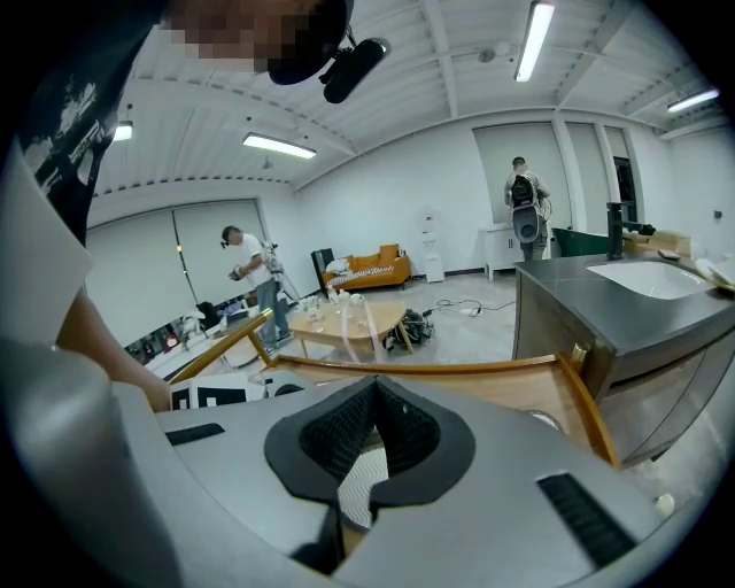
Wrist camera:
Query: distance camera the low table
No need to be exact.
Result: about 3 feet
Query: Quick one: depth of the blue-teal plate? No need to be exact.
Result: I'd need a view that shows the blue-teal plate, and this one doesn't.
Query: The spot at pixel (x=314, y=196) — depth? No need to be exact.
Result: about 12 feet
